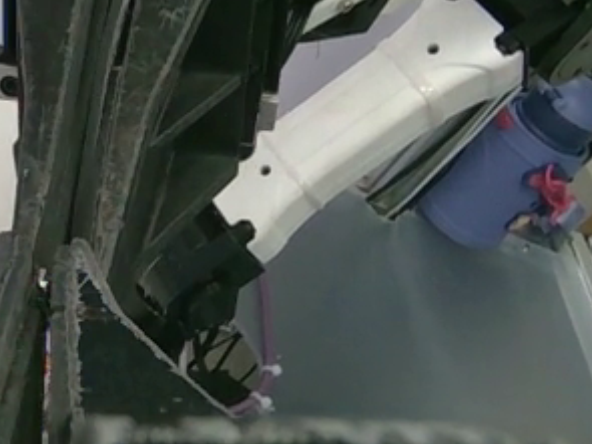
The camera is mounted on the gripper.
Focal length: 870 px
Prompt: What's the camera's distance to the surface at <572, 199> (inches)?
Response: The depth is 35.6 inches.

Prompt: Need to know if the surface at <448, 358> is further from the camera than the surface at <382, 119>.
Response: yes

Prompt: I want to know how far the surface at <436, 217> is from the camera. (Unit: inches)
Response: Somewhere near 36.5 inches.

